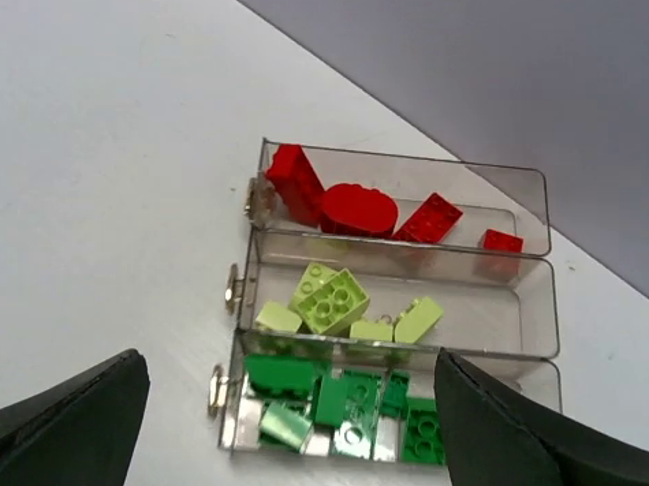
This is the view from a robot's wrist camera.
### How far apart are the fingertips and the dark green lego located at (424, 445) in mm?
271

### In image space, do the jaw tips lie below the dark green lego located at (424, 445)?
no

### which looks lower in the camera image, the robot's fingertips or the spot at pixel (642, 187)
the robot's fingertips

